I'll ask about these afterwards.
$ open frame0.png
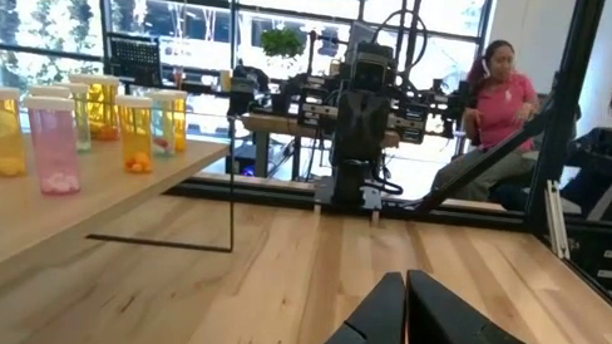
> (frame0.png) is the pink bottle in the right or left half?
Left
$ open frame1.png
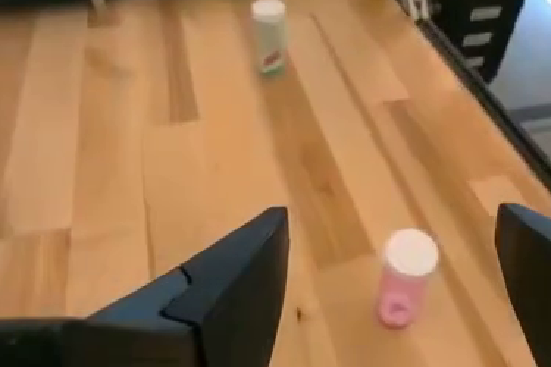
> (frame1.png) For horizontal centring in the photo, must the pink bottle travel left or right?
Left
